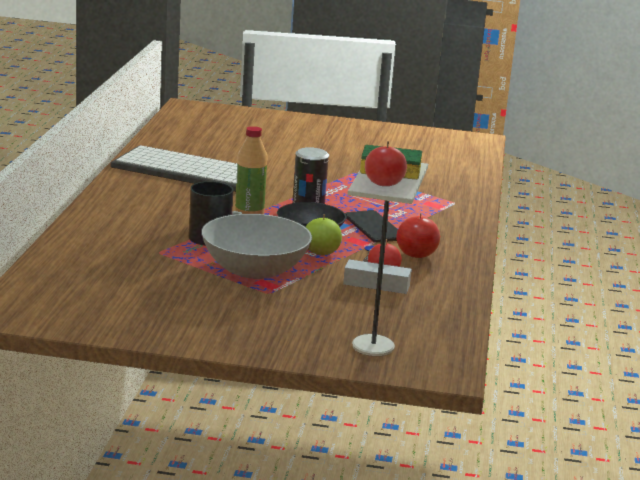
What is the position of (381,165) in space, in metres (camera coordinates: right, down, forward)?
(0.090, -0.109, 1.974)

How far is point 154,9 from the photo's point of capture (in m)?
4.198

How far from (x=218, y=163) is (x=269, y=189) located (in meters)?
0.148

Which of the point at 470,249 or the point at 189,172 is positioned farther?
the point at 189,172

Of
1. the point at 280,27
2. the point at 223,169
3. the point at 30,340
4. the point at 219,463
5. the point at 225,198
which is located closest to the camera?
the point at 30,340

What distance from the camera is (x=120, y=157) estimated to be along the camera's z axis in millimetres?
2885

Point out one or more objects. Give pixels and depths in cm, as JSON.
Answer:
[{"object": "can", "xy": [310, 175], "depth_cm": 265.0}, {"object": "bowl", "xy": [257, 241], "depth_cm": 247.5}]

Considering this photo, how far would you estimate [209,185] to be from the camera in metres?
2.537

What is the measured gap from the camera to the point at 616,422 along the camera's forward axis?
11.686 ft

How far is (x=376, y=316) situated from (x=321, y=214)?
53.9 cm

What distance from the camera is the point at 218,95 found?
613.1cm

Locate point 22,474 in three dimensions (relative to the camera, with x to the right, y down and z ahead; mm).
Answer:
(-586, 462, 2660)

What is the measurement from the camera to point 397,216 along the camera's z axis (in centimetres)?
271.3

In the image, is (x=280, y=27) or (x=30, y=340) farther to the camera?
(x=280, y=27)

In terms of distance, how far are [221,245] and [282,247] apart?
111 millimetres

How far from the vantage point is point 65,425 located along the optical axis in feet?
9.558

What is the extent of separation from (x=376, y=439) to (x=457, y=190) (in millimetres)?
808

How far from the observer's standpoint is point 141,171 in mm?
2838
